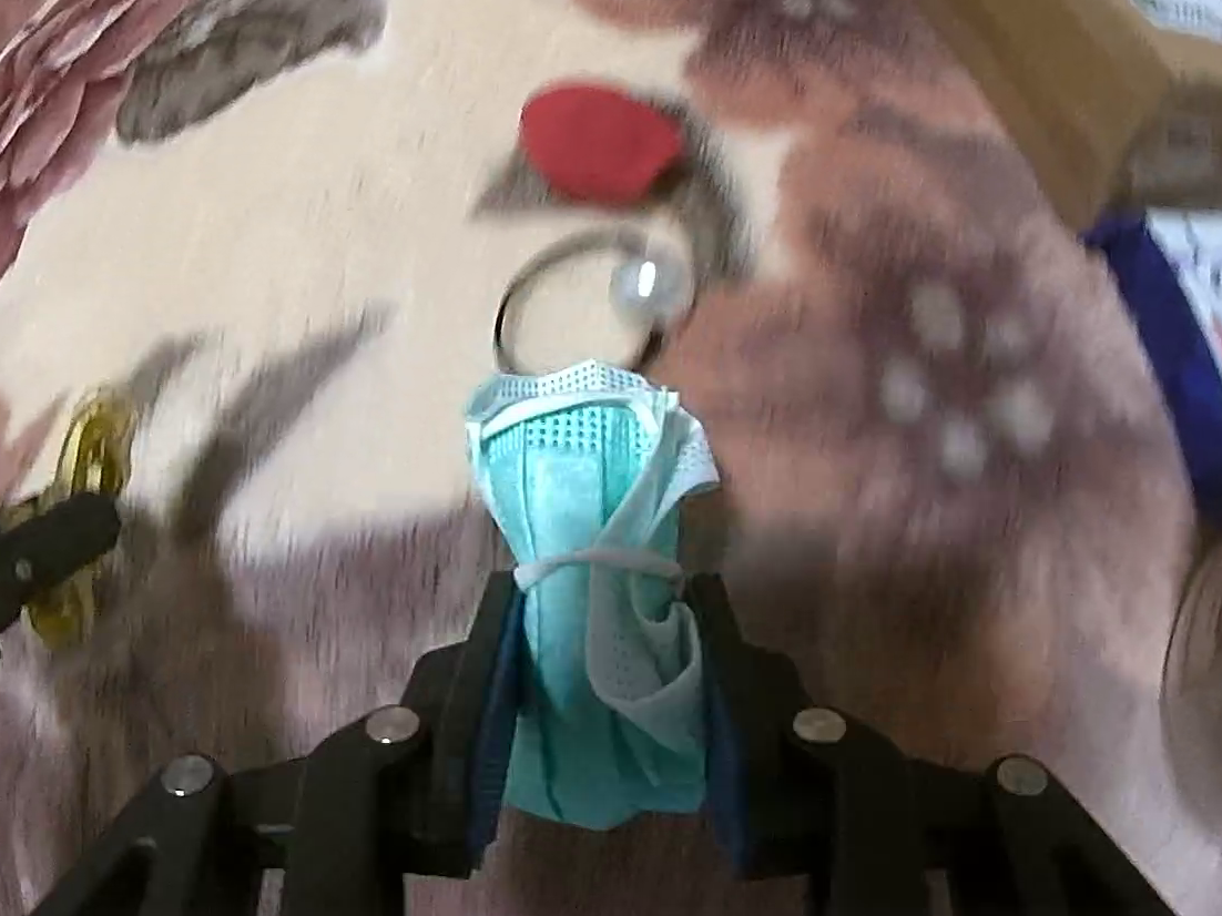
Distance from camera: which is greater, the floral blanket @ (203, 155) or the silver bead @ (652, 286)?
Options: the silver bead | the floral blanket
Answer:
the floral blanket
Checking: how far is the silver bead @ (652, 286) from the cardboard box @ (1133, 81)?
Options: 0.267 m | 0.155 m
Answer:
0.155 m
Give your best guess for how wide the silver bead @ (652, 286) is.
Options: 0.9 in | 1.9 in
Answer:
0.9 in
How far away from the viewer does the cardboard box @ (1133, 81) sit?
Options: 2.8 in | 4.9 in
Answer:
4.9 in
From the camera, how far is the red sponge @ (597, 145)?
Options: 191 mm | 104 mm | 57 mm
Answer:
191 mm
